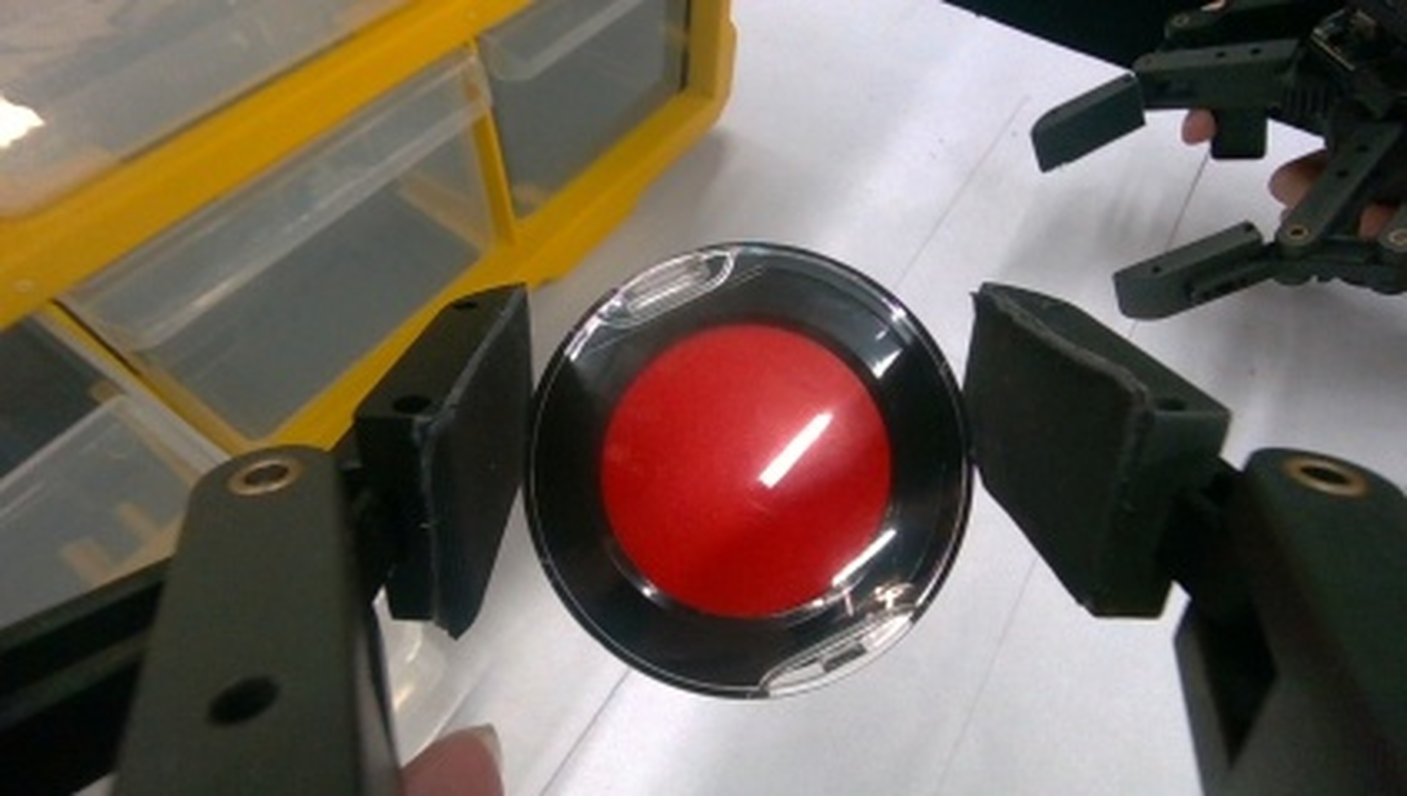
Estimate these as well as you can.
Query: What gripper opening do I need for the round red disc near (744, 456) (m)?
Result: 0.035 m.
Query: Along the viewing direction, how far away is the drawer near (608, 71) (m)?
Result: 0.276 m.
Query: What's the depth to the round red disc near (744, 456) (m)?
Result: 0.088 m.
